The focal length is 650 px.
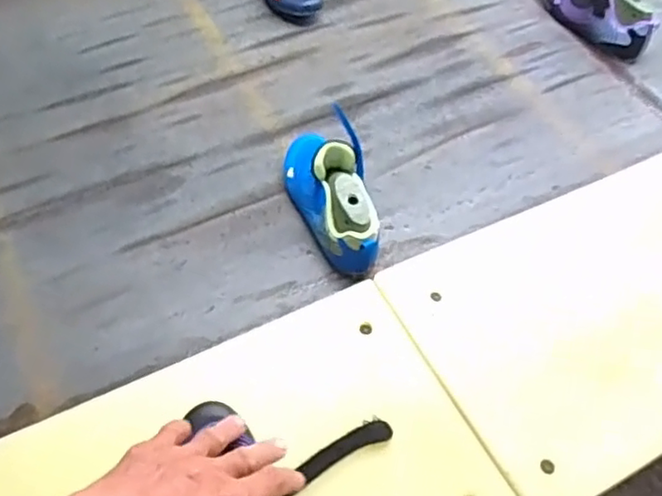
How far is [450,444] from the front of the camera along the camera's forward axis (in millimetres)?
551

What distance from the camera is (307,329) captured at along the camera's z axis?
614mm

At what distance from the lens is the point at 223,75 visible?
3.015ft

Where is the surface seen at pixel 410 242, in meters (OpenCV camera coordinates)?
(0.092, -0.006, 0.751)

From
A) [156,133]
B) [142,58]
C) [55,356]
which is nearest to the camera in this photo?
[55,356]

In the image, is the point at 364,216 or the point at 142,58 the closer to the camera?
the point at 364,216

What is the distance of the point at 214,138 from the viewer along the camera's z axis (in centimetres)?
83.4

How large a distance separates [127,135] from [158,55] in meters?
0.168

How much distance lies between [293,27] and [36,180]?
0.457 meters

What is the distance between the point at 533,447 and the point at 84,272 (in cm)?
48.4

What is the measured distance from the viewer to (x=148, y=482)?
371mm

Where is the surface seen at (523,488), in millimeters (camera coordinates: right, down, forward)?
(156, 196, 525)

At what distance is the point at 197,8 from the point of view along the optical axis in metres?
1.009

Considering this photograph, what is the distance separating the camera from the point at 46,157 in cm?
80.6

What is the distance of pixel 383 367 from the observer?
0.593m

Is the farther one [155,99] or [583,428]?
[155,99]

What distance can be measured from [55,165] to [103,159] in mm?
56

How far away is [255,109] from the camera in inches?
34.24

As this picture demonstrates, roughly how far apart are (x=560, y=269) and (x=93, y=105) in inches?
24.92

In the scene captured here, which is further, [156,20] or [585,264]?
[156,20]

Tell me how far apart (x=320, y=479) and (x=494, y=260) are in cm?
28.3

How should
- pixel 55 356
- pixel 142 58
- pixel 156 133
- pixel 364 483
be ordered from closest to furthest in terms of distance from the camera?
pixel 364 483
pixel 55 356
pixel 156 133
pixel 142 58

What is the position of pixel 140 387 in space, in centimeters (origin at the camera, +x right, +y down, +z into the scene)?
(-16.4, 12.0, 55.6)
